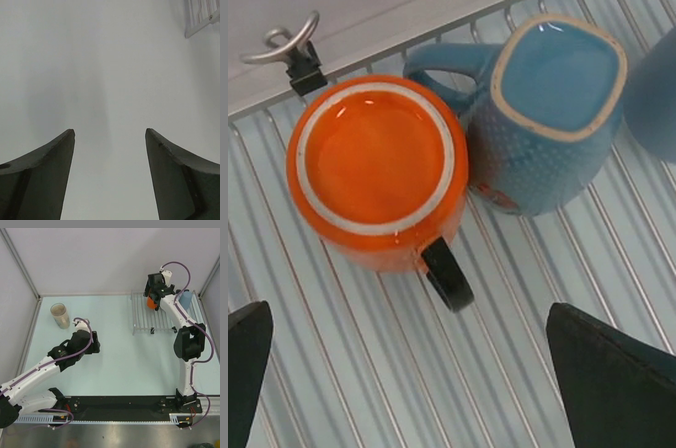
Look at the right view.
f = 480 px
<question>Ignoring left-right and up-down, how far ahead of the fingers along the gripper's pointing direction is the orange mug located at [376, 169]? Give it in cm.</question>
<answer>8.3 cm.</answer>
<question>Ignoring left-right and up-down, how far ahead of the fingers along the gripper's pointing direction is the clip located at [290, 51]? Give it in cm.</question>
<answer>15.2 cm.</answer>
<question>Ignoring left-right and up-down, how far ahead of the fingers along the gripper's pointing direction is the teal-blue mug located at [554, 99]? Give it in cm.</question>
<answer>9.0 cm.</answer>
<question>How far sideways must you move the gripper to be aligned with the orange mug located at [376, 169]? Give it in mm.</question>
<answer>Left 14 mm.</answer>
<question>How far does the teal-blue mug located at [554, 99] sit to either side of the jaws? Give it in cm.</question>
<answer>Right 5.9 cm.</answer>
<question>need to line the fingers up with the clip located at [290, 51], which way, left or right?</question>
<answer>Left.</answer>
